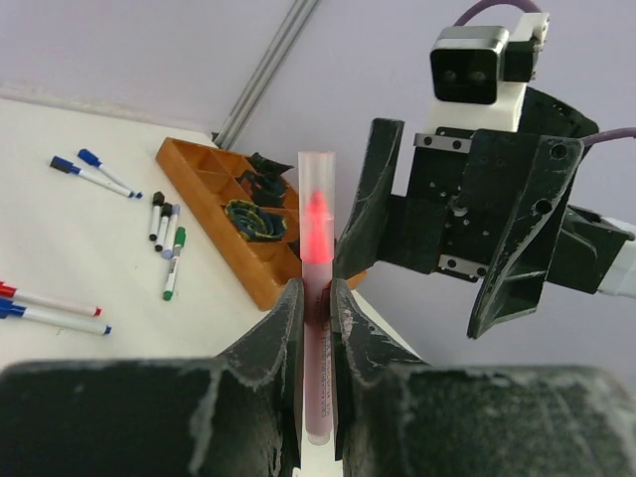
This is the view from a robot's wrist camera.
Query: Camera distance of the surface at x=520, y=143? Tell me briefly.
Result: Roughly 0.230 metres.
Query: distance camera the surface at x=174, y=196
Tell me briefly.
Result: 0.621 metres from the camera.
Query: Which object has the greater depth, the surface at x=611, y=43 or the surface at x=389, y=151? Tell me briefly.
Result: The surface at x=611, y=43, by depth.
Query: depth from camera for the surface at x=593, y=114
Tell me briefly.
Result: Around 0.622 metres.
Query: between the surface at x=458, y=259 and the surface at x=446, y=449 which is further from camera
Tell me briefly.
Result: Probably the surface at x=458, y=259.
